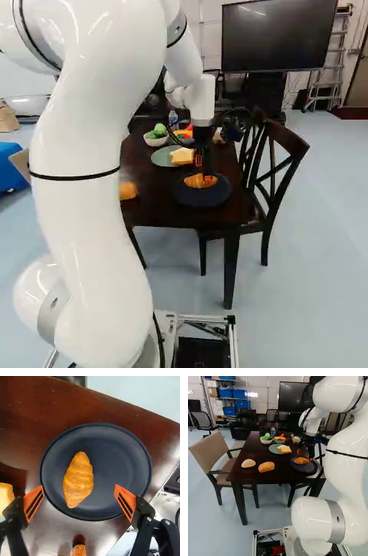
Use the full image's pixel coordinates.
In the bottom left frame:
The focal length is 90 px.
the golden croissant at <79, 479> to the round navy plate at <121, 458> dist (m): 0.101
the round navy plate at <121, 458> width, estimated (m): 0.249
